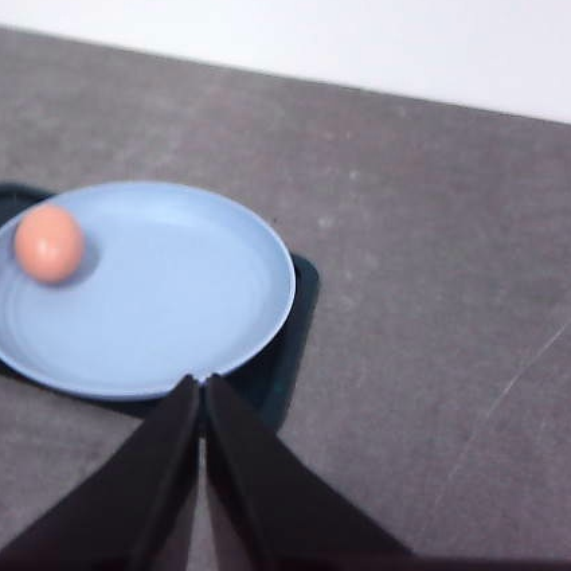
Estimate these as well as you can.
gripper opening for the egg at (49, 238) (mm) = 43
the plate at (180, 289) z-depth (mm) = 400
